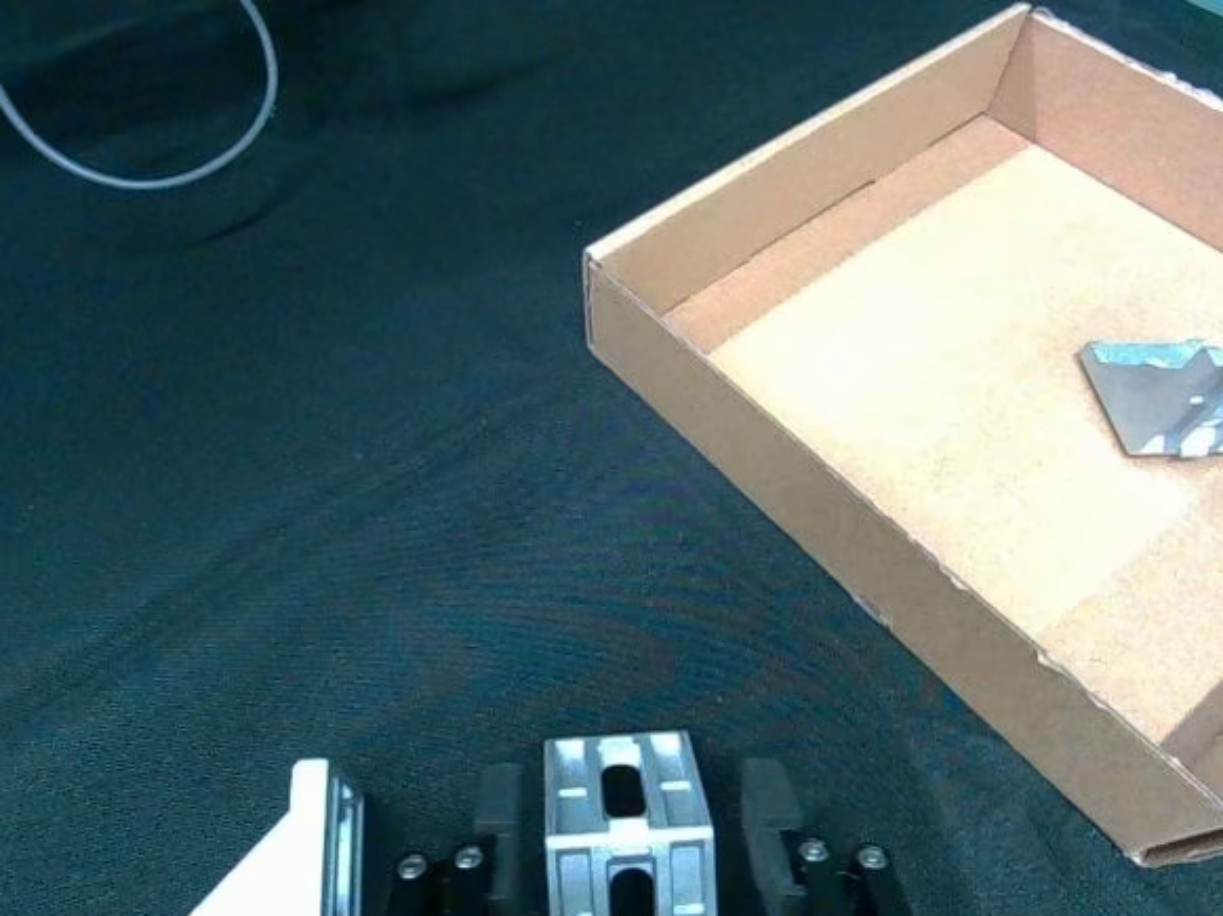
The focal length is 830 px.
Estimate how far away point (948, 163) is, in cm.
30.7
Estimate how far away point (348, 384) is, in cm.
26.1
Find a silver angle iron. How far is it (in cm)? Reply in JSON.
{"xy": [624, 841], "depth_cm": 16.2}
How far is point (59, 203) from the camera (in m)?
0.306
